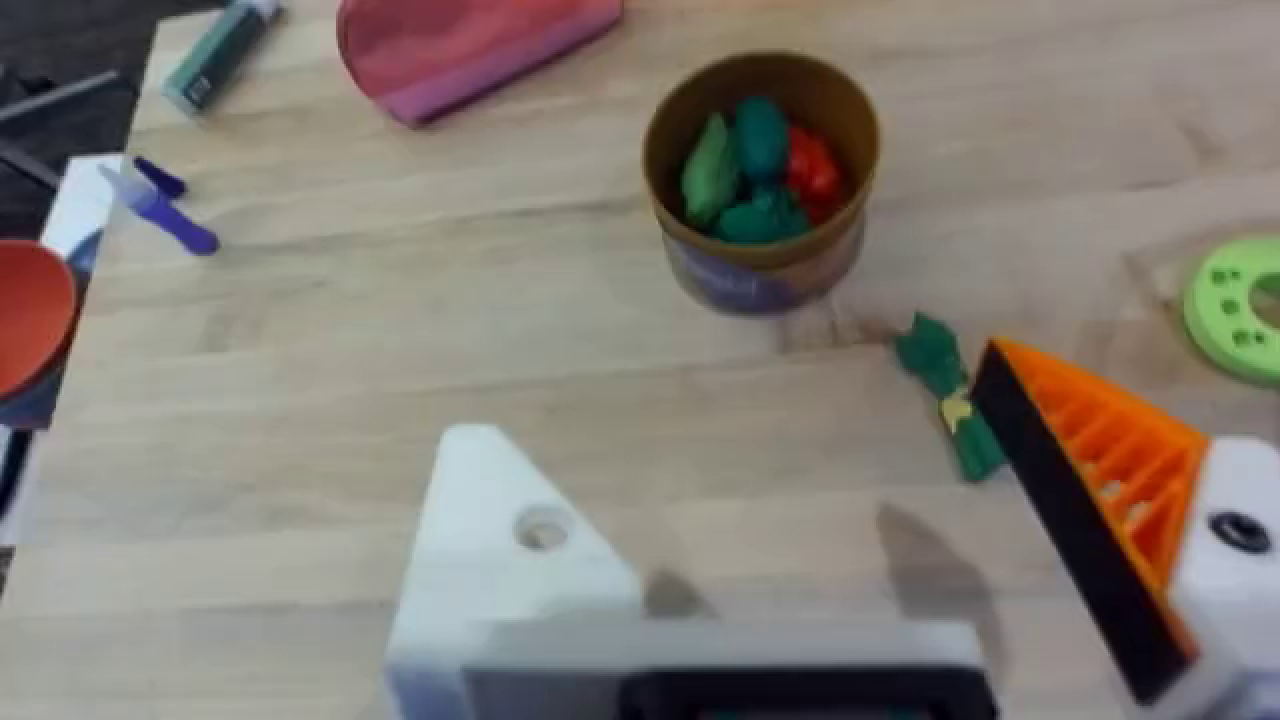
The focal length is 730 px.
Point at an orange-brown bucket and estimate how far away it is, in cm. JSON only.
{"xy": [761, 171], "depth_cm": 47.6}
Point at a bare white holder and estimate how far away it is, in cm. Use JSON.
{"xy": [499, 551], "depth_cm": 13.6}
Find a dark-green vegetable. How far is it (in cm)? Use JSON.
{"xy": [949, 391], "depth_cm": 46.3}
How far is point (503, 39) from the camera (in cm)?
60.2
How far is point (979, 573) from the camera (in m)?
0.424
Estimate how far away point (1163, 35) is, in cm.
58.0
